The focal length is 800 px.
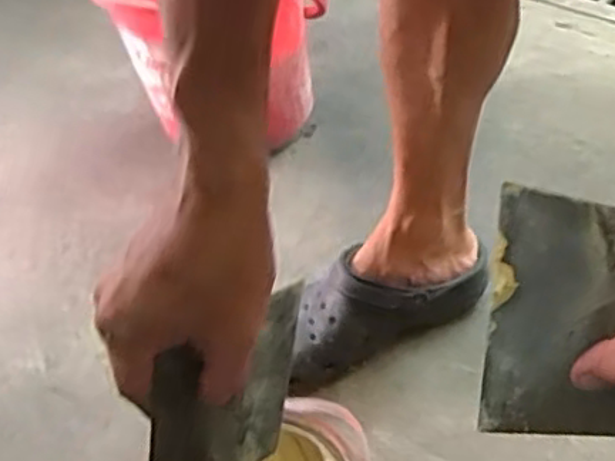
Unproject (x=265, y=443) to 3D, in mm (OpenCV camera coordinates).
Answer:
(-24, 140, 526)

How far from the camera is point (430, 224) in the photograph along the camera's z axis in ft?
2.51

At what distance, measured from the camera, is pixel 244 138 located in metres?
0.40

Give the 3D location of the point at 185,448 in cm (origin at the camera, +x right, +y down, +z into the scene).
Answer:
(-6.7, 12.9, 48.0)

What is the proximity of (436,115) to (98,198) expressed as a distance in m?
0.52

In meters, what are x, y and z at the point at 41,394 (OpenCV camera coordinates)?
(-0.255, 0.167, 0.850)

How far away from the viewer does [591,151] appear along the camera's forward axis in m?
1.00

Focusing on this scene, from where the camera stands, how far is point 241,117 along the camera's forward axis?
1.300ft

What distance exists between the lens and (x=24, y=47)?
52.43 inches

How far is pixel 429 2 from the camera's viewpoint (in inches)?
23.74

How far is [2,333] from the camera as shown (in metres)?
0.92

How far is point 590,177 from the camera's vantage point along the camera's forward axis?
0.96 m

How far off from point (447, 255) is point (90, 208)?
0.46 meters

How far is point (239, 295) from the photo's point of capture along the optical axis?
1.335 feet
